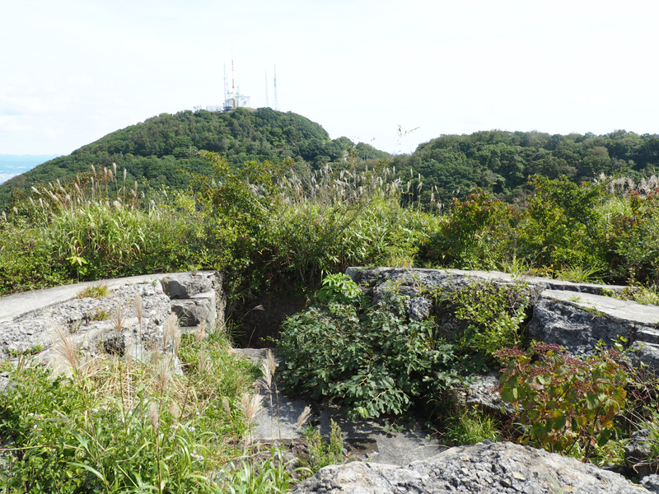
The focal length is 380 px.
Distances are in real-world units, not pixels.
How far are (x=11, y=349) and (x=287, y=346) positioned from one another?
240cm

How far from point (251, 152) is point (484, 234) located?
15606mm

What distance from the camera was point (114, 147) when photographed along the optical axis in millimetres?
21781

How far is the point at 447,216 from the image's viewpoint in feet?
19.8

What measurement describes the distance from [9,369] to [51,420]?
2.32 ft

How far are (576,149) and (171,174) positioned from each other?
1701 cm

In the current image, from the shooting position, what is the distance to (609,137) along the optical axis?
742 inches

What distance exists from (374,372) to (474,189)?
3261mm

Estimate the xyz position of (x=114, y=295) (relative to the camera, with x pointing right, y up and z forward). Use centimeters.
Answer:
(-233, -53, 416)

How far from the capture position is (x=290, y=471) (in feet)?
8.76

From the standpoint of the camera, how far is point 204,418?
288 centimetres

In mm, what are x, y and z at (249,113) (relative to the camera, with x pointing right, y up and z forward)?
(-5026, 8377, 24094)

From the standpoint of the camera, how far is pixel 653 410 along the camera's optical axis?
2.60m

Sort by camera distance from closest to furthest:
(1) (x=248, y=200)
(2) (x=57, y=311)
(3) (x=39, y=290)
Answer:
(2) (x=57, y=311) → (3) (x=39, y=290) → (1) (x=248, y=200)

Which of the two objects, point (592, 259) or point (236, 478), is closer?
point (236, 478)

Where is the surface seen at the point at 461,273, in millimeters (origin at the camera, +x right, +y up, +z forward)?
(1556, -315, 4531)

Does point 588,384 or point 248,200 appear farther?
point 248,200

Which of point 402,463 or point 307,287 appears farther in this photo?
point 307,287

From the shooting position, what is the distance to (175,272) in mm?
5258

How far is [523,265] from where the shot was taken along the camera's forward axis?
17.3 feet

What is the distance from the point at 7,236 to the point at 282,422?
169 inches

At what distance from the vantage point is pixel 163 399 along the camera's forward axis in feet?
7.43

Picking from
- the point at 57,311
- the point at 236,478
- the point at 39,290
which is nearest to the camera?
the point at 236,478
